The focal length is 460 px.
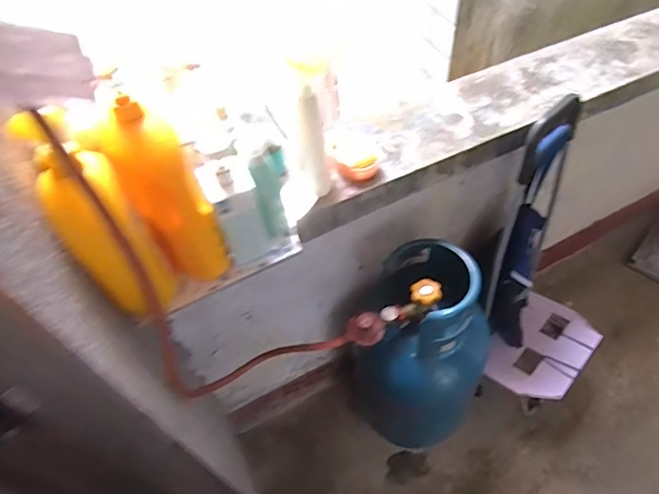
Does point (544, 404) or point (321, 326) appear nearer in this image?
point (321, 326)

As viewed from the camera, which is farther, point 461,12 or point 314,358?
point 461,12

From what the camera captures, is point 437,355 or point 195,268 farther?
point 437,355

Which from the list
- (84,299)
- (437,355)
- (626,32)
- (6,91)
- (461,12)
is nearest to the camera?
(6,91)

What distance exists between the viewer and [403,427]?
4.230ft

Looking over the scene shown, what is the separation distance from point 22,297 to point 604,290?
165.2cm

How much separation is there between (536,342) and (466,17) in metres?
1.56

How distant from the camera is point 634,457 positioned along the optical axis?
1.24m

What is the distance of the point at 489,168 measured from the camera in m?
1.02

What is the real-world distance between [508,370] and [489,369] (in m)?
0.05

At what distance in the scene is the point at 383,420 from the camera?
51.17 inches

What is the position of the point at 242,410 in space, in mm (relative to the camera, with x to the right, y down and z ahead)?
(-231, 440, 1273)

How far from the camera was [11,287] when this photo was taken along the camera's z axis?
36.2cm

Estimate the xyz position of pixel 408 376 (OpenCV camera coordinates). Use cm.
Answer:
(16.9, 27.6, 97.8)

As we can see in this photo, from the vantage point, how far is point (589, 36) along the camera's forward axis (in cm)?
99.5

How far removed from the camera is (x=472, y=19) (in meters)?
2.10

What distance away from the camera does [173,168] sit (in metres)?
0.54

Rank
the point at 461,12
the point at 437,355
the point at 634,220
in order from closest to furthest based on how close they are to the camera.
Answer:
the point at 437,355 → the point at 634,220 → the point at 461,12

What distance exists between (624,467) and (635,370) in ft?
0.95

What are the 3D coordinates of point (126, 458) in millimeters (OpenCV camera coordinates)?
(-209, 220, 500)

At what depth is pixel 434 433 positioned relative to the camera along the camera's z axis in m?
1.27

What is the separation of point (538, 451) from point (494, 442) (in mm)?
121

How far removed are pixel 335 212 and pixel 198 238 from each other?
25.0cm
